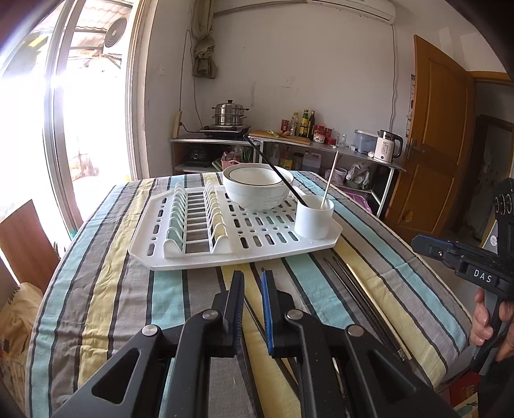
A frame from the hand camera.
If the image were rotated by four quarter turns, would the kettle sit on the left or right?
right
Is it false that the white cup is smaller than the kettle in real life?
no
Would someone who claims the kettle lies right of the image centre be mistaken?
no
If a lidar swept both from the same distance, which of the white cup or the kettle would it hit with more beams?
the kettle
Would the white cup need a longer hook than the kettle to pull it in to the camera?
no
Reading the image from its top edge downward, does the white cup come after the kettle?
yes
